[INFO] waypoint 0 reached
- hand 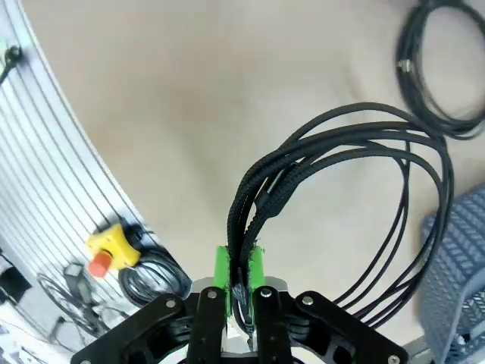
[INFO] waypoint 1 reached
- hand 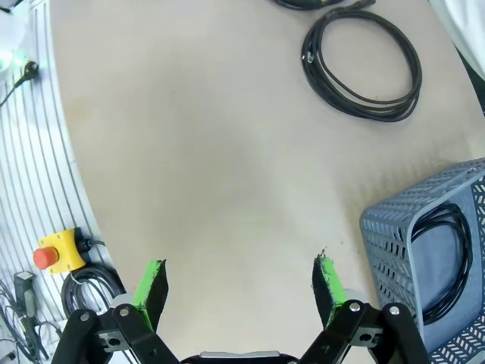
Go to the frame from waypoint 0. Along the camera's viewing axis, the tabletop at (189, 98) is 0.25 m out.
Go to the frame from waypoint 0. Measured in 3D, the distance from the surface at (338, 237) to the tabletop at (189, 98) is 0.23 m.
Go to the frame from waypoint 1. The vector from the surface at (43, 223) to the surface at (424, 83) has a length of 0.73 m.
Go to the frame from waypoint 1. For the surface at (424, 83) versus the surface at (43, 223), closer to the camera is the surface at (424, 83).
